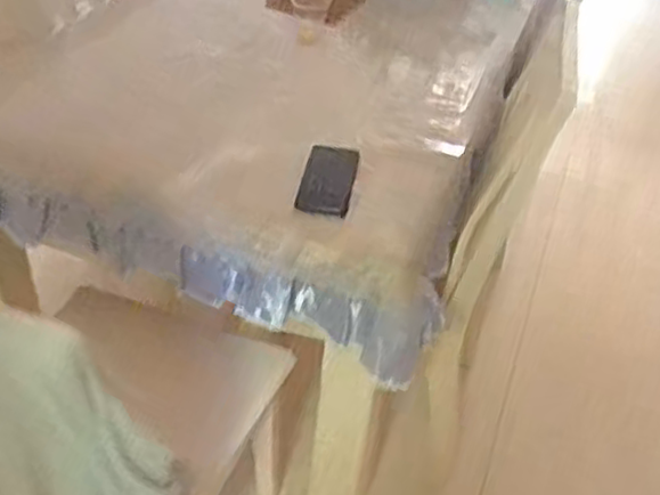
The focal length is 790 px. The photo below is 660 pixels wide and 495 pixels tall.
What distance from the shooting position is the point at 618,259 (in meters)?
2.333

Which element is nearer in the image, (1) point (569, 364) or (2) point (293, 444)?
(2) point (293, 444)

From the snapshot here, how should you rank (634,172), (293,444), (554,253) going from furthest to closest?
(634,172) → (554,253) → (293,444)

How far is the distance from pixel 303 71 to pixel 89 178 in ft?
1.634

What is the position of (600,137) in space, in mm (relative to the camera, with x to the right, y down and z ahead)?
(934, -380, 2719)

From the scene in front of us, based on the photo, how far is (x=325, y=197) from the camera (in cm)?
114.7

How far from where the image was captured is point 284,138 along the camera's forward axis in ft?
4.169

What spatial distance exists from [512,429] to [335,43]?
932 mm

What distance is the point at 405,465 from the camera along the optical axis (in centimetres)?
149.8

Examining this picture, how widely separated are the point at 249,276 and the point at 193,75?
47.5cm

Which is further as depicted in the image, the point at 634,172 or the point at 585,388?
the point at 634,172

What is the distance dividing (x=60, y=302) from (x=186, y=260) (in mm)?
325

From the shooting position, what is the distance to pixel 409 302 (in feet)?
3.514

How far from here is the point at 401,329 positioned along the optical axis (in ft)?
3.514

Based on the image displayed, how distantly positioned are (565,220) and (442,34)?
2.577ft

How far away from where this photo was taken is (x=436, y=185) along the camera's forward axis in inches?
47.96

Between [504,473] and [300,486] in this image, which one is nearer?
[300,486]

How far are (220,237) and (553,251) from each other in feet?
4.560

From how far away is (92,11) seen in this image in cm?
169.4

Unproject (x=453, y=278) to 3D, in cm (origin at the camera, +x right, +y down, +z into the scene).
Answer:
(21.4, 5.5, 136.8)

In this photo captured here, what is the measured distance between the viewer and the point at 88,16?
167.9 centimetres

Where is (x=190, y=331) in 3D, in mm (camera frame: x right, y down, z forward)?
(-243, 147, 1375)

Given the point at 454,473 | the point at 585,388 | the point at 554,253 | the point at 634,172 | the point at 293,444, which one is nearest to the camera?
the point at 293,444
